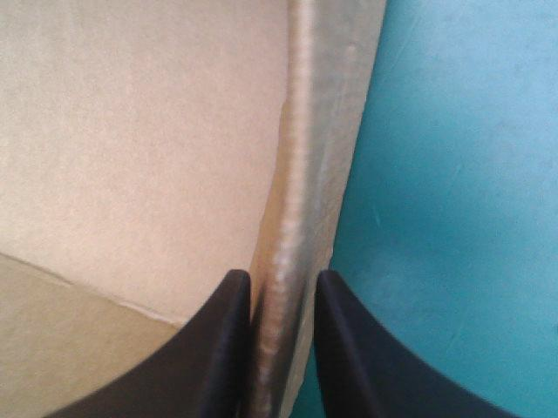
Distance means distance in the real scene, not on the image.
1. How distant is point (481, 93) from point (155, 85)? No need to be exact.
approx 14 centimeters
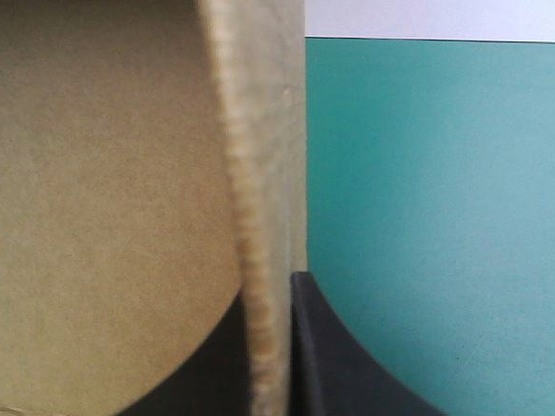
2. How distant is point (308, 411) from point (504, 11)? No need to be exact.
approx 53 centimeters
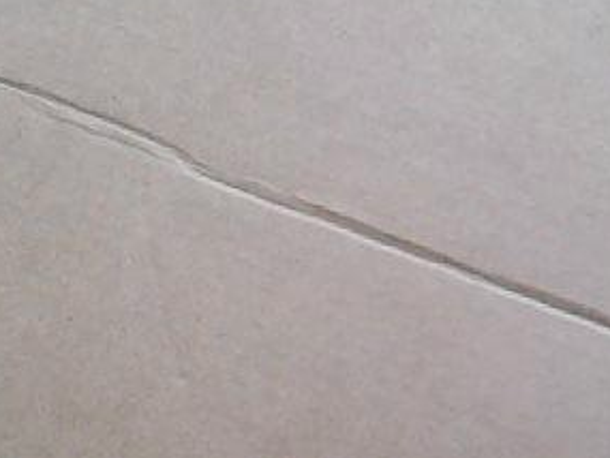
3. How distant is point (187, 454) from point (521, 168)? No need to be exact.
approx 11 centimeters
